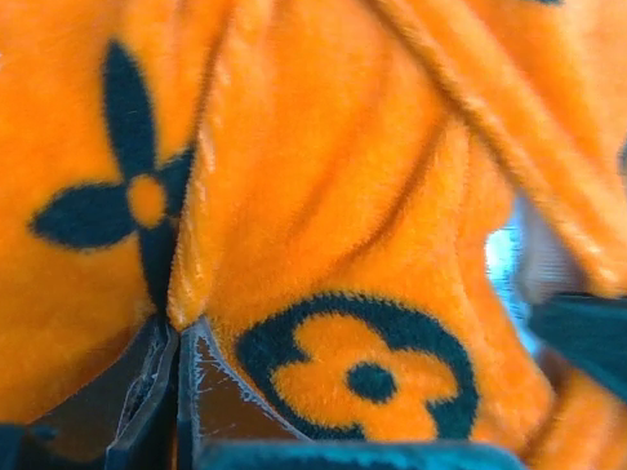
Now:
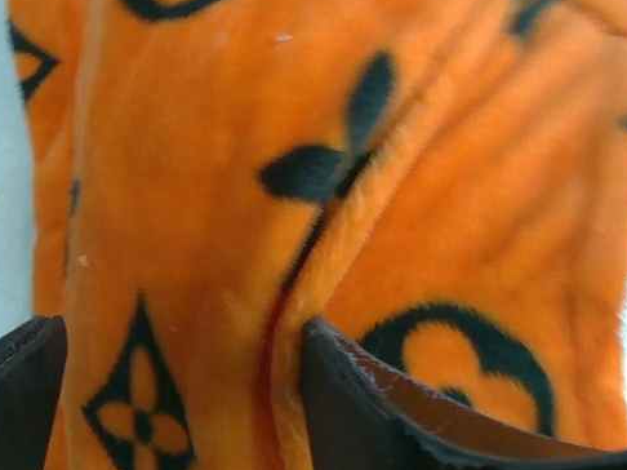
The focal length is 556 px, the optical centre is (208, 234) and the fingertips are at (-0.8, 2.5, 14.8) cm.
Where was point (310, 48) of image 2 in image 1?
[29, 59]
